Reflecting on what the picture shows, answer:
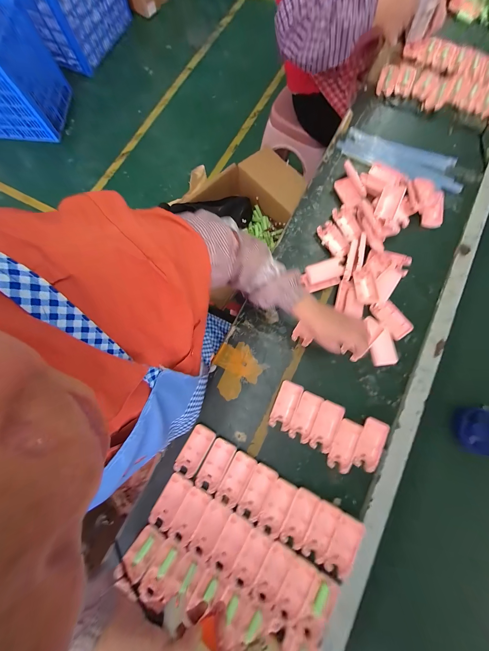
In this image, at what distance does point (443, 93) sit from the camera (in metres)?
0.624

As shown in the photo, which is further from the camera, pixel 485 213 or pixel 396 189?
pixel 485 213

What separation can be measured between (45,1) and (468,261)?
2869 mm

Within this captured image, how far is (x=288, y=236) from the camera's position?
0.539m

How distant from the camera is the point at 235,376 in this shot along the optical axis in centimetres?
47.8

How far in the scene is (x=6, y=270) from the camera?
5.26 inches

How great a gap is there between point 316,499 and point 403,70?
1181 millimetres

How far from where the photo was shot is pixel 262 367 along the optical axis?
1.586 feet

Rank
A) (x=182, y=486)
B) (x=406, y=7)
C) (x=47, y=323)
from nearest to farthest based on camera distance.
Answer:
(x=47, y=323) → (x=182, y=486) → (x=406, y=7)

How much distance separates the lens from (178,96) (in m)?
1.719

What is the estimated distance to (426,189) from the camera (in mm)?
534

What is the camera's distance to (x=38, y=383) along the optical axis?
103 mm

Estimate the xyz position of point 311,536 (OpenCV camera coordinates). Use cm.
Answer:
(12.7, 39.9, 41.0)

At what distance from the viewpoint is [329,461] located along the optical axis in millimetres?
430

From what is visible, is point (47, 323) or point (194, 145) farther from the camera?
point (194, 145)

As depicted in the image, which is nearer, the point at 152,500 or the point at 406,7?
the point at 152,500

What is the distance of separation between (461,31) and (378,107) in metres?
0.477

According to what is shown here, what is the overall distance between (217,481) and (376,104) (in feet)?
3.544

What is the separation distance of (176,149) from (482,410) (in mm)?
2337

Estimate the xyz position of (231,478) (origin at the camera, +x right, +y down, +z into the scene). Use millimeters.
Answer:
(-26, 304, 431)

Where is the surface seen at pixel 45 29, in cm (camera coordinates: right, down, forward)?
(-141.5, -211.0, 154.6)

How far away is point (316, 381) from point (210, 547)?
1.228 ft

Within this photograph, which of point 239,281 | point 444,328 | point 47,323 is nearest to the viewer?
point 47,323
